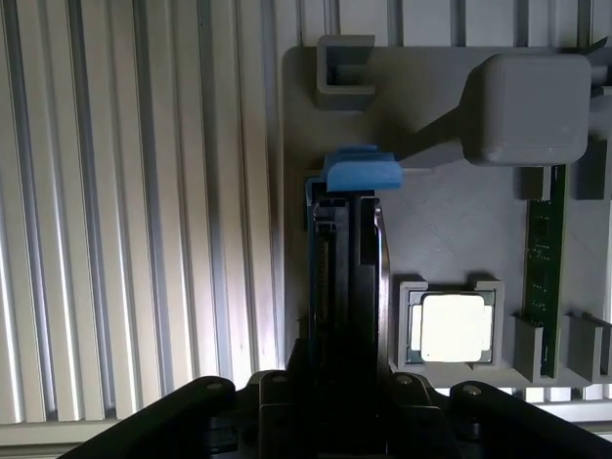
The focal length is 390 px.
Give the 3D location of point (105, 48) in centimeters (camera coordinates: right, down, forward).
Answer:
(-12.7, -11.5, 24.3)

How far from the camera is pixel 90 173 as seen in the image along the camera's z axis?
249 millimetres

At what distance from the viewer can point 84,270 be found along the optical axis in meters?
0.25

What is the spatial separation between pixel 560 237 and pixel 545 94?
159 mm

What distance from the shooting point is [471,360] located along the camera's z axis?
25.0 centimetres

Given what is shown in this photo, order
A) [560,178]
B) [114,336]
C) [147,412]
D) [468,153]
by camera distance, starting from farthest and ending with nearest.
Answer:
[114,336] > [560,178] > [468,153] > [147,412]

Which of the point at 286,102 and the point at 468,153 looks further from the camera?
the point at 286,102

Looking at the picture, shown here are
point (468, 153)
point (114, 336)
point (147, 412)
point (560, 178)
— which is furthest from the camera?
point (114, 336)

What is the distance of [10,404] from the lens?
260 mm

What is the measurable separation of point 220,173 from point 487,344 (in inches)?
8.10

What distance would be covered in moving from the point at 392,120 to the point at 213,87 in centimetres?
11.6

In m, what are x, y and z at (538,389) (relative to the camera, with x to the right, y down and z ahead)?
(0.164, 0.113, 0.270)

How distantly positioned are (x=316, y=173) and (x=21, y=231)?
19.7cm

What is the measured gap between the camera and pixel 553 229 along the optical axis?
0.24 meters

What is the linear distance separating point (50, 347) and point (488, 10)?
36.7cm

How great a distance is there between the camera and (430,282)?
0.840ft

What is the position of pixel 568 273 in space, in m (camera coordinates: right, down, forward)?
(0.177, 0.030, 0.260)

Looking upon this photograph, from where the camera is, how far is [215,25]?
24.4 centimetres

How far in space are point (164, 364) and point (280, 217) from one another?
0.420 ft

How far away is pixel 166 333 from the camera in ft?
0.85

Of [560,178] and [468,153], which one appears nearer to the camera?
[468,153]

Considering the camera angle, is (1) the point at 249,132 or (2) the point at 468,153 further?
(1) the point at 249,132

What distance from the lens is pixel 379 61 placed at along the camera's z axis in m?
0.24
